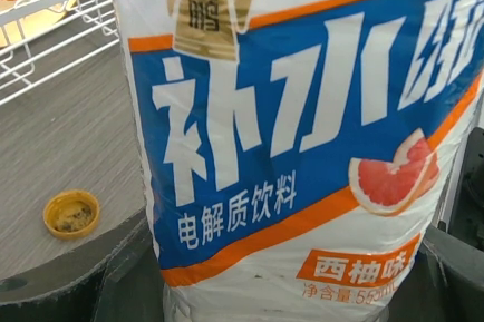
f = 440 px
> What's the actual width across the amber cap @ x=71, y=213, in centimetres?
4.1 cm
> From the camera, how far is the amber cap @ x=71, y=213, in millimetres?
352 mm
